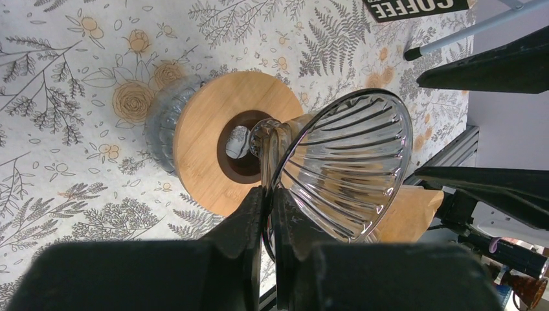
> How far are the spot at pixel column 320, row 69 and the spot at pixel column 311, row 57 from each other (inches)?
0.9
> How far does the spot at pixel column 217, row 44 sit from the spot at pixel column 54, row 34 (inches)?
5.5
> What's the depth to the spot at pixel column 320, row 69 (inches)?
15.3
